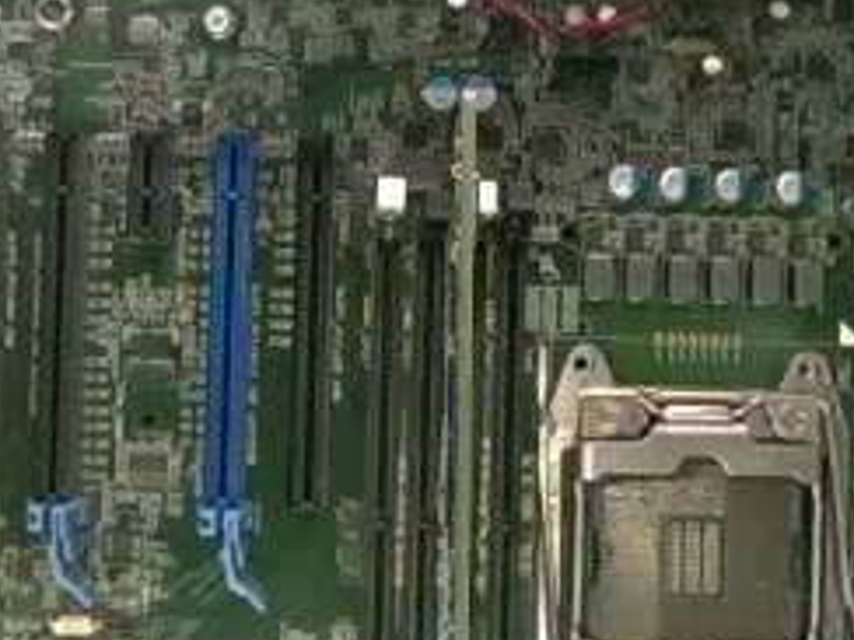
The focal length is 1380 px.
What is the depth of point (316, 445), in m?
0.34
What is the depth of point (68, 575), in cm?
33.3
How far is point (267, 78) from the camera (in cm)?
34.3
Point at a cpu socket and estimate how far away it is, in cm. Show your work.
Position in the image: (698, 617)
Edge pixels: (544, 556), (848, 556)
Size in pixels = 848 - 544 = 304 px
Real size ≈ 7.5 cm
Depth = focal length · real size / size in pixels = 1380 · 7.5 / 304 = 34.0 cm
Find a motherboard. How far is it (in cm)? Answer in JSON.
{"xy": [309, 375], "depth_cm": 33.8}
